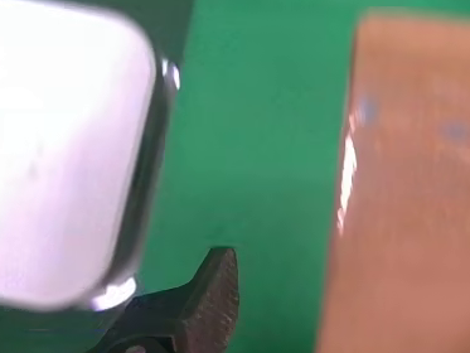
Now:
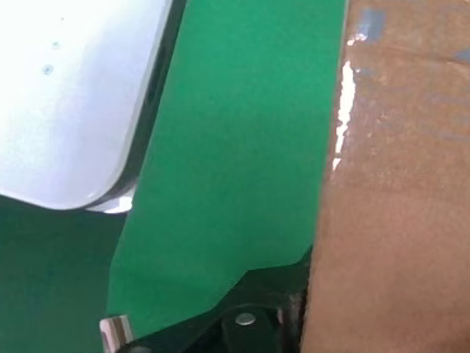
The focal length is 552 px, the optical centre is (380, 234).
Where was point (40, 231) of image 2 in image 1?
[24, 331]
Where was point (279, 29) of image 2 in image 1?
[262, 117]
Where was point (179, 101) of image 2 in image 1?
[174, 188]
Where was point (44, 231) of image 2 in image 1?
[28, 330]
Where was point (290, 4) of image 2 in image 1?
[270, 94]
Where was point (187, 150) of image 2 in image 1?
[184, 232]
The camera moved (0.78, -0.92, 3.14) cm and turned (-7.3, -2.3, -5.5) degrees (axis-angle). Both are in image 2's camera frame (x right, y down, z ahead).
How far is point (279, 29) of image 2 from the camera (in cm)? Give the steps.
Match in image 1: (262, 117)
Lens distortion: small
With the camera's turn undone = (262, 117) rotated by (7.3, 2.3, 5.5) degrees = (297, 32)
Disparity in x = 297 - 279 = 18 px
Pixels from centre = 297 - 380 = -83 px
Depth = (focal length · move right - pixels from centre · move ahead) / disparity = (552 · 0.78 - (-83) · 3.14) / 18 = (430.56 - (-260.62)) / 18 = 691.18 / 18 = 38.4 cm
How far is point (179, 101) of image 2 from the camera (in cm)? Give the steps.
Match in image 1: (174, 188)
Lens distortion: small
With the camera's turn undone = (174, 188) rotated by (7.3, 2.3, 5.5) degrees = (204, 98)
Disparity in x = 204 - 179 = 25 px
Pixels from centre = 204 - 380 = -176 px
Depth = (focal length · move right - pixels from centre · move ahead) / disparity = (552 · 0.78 - (-176) · 3.14) / 25 = (430.56 - (-552.64)) / 25 = 983.2 / 25 = 39.3 cm
